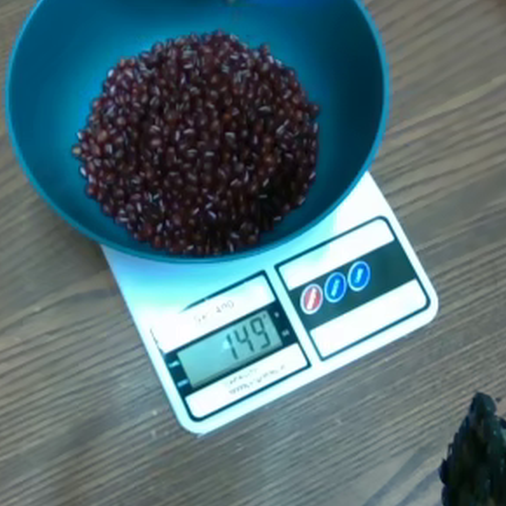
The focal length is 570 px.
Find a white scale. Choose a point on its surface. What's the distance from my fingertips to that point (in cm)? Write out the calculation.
Where the fingertips would meet: pixel (187, 439), depth ≈ 9.5 cm
White scale: pixel (253, 323), depth ≈ 29.9 cm
Ahead = object depth - fingertip depth = 29.9 - 9.5 = 20.4 cm
Right of the fingertips ≈ 3.3 cm
Down from the fingertips ≈ 1.1 cm
Straight-line distance = √(ahead² + right² + down²) = √(20.4² + 3.3² + 1.1²) = 20.7 cm
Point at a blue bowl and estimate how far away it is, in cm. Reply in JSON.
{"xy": [123, 2], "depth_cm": 29.3}
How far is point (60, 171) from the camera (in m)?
0.28
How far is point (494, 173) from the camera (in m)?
0.34
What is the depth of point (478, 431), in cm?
9.2
